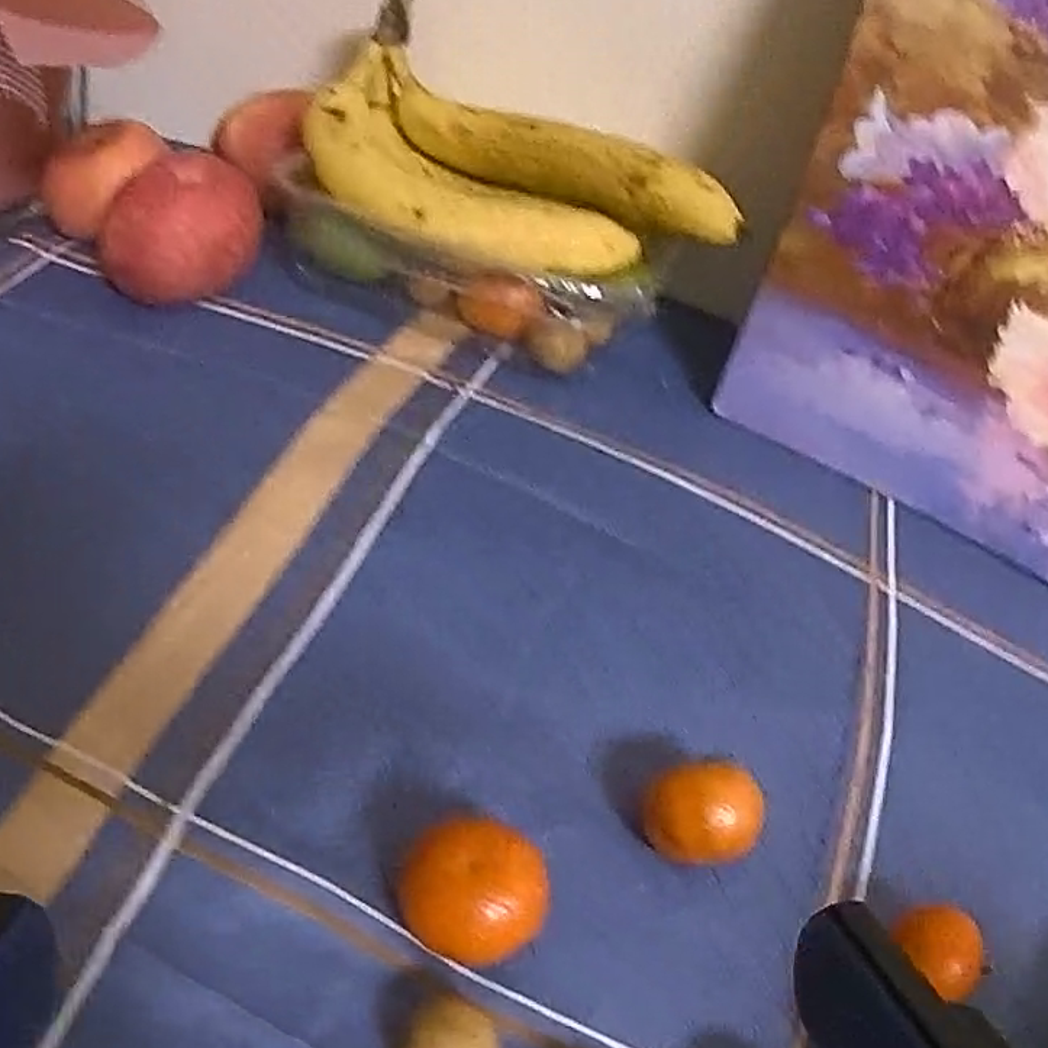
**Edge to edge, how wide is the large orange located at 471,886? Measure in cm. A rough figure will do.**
4 cm or so.

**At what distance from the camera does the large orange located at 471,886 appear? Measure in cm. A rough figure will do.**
That's 21 cm.

